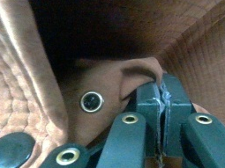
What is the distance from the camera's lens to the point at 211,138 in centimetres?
5.8

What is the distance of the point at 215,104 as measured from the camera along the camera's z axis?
15.2cm

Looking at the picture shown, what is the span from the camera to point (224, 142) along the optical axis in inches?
2.18

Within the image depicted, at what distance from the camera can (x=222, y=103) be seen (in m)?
0.151
